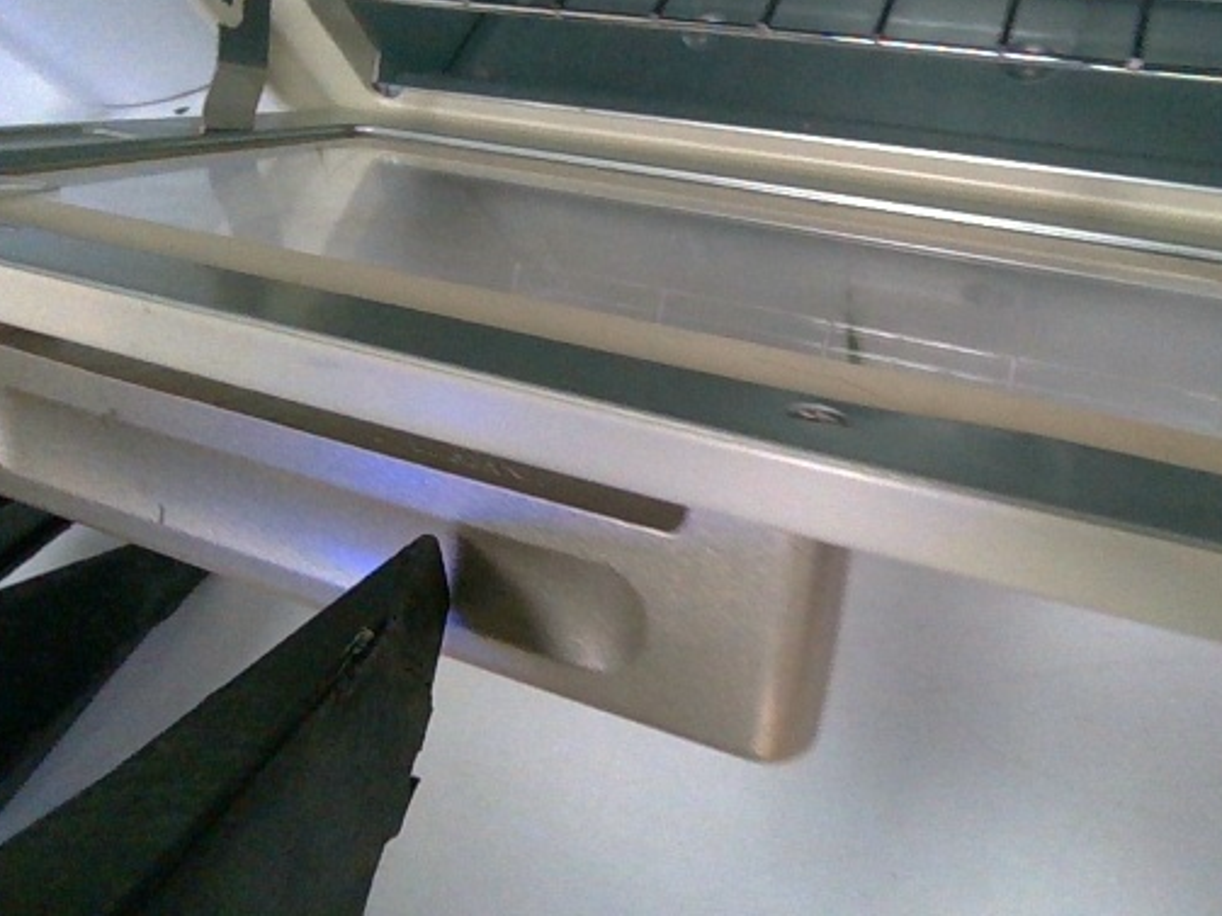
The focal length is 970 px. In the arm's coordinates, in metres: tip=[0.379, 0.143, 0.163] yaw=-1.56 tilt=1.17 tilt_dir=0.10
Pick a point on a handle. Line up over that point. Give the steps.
Handle: pixel (576, 579)
Going straight down, the gripper lands at: (820, 561)
Error right in the picture ≈ -0.025 m
Error up in the picture ≈ -0.003 m
Picture right, in the arm's axes = (cos(yaw), sin(yaw)) = (cos(-1.56), sin(-1.56)) = (0.011, -1.000)
Picture up, in the arm's axes = (-sin(yaw), cos(yaw)) = (1.000, 0.011)
Move = error right × picture right + error up × picture up = -0.025 × (0.011, -1.000) + (-0.003) × (1.000, 0.011) = (-0.003, 0.025) m
New position = tip + move = (0.379, 0.143) + (-0.003, 0.025) = (0.376, 0.168) m
Distance to move = √((-0.003)² + 0.025²) = 0.025 m
Lined up to begin with (within 0.02 m)? 0.025 ≥ 0.02, so no
